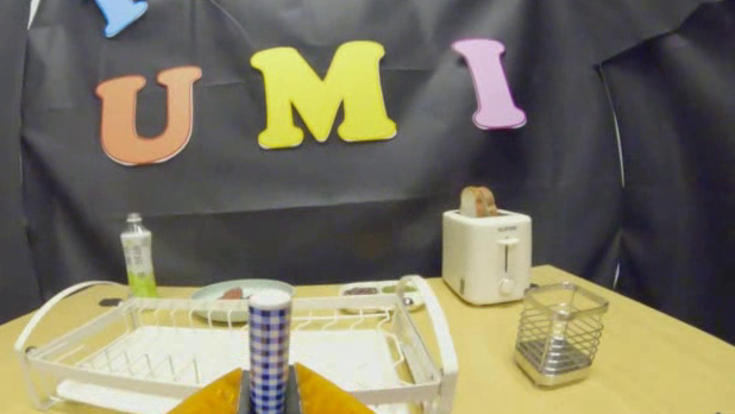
The camera sees the white dish rack located at (236,353) at a depth of 16.5 inches.
Going straight from the point at (384,24) to the point at (556,318) covers 37.5 inches.
Of the bottle located at (138,256) and the point at (516,154), the one sitting further away is the point at (516,154).
From the camera's viewpoint, the closer of the point at (50,23) and the white toaster located at (487,255) is the white toaster located at (487,255).
The point at (569,104) lies at roughly 39.7 inches from the camera.
From the camera's viewpoint, the closer of the point at (556,318) and the point at (325,35) is the point at (556,318).
Depth-wise, of the point at (384,24) and the point at (102,104), the nearer is the point at (102,104).
The 3D distance between the point at (516,154) and the bottle located at (138,256) comes to 37.8 inches.
